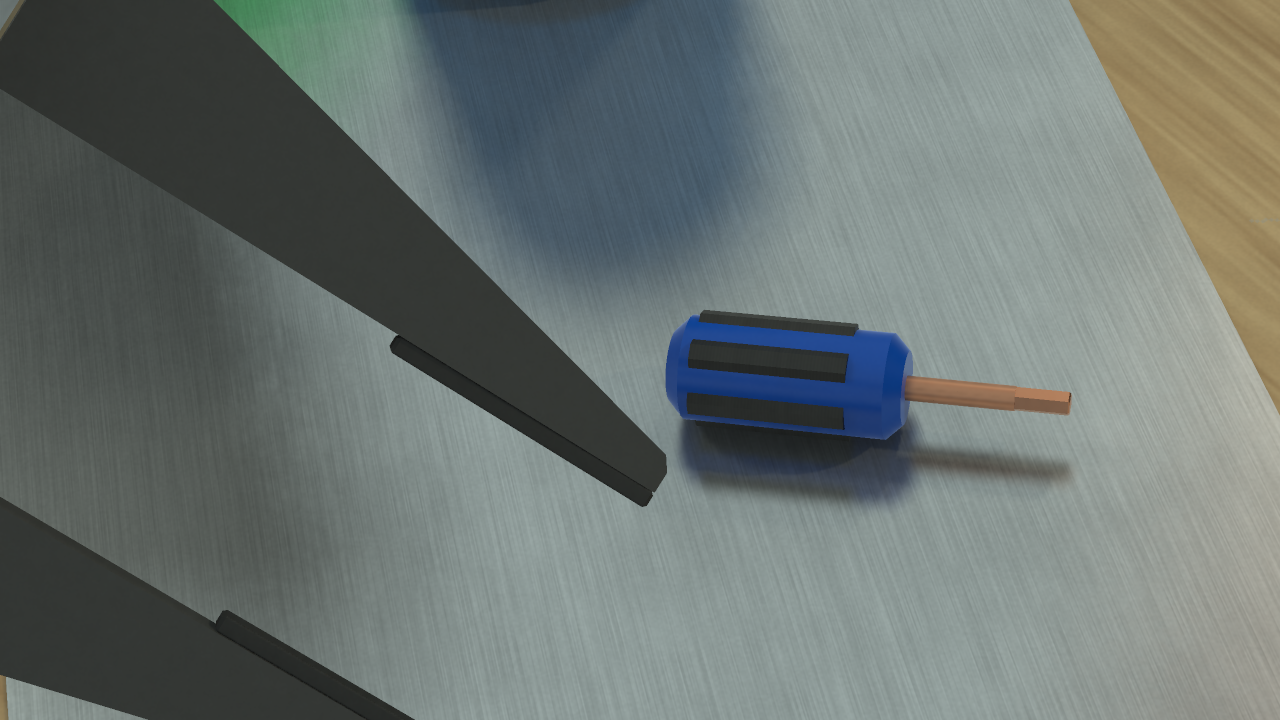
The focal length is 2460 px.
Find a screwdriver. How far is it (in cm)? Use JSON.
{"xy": [814, 378], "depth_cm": 45.1}
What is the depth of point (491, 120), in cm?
53.1
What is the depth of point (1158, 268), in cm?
48.1
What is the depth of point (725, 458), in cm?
46.6
